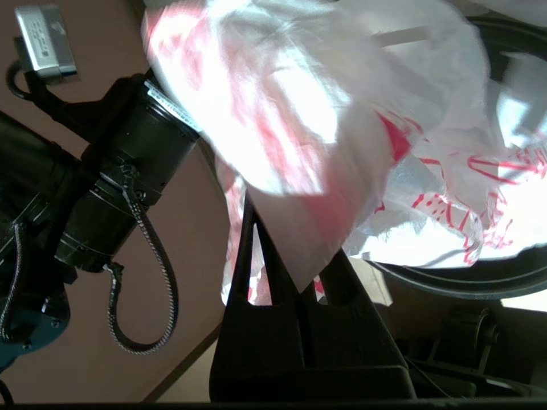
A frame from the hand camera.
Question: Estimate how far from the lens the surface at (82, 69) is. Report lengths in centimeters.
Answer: ~72.5 cm

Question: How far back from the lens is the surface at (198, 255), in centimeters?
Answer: ~87.2 cm

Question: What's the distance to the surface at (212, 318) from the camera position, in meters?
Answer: ~0.876 m

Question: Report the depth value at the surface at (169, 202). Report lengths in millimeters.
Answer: ~841 mm

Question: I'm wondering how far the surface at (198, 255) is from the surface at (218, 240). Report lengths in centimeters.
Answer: ~7.4 cm

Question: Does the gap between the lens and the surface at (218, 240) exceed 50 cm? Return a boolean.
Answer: true

